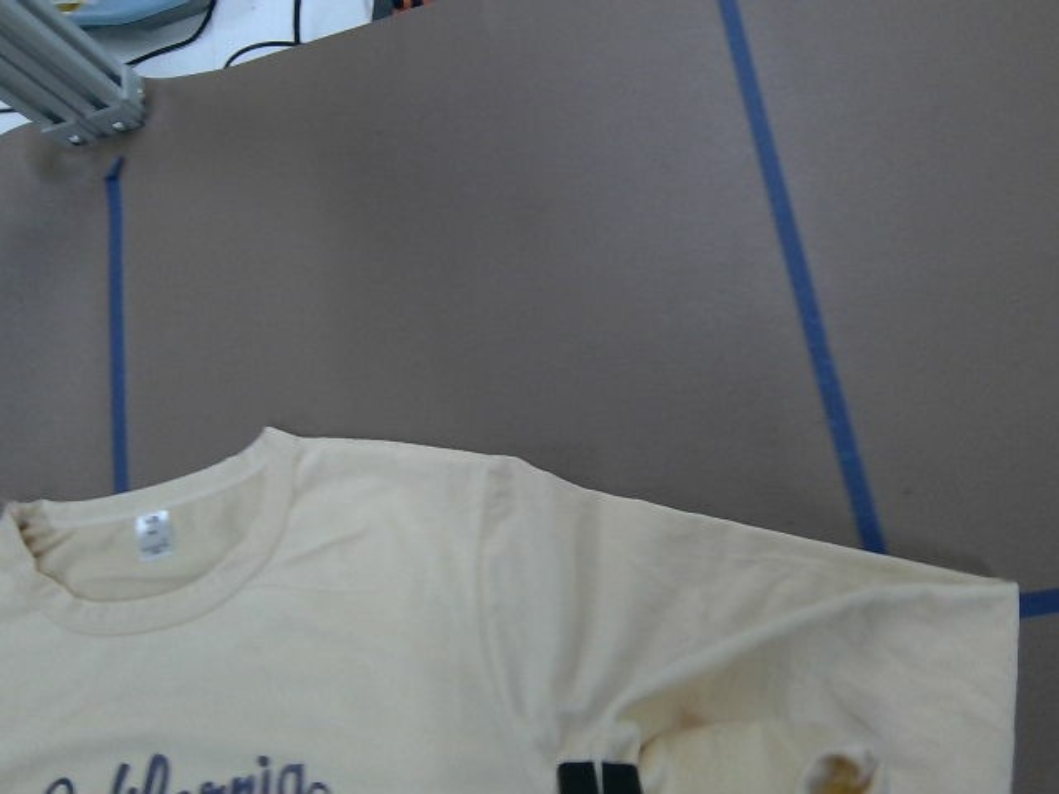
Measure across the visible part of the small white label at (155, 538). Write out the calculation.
Real size ≈ 2.6 cm
Edges: (152, 513), (158, 557)
Size in pixels = √((158 - 152)² + (557 - 513)²) = 44 px
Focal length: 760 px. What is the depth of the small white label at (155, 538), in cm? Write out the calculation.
Distance = focal length · real size / size in pixels = 760 · 2.6 / 44 = 44.9 cm
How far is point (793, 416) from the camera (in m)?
0.372
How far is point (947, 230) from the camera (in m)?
0.376
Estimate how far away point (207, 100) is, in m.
0.502
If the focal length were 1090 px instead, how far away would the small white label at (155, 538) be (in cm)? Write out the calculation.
Distance = focal length · real size / size in pixels = 1090 · 2.6 / 44 = 64.4 cm
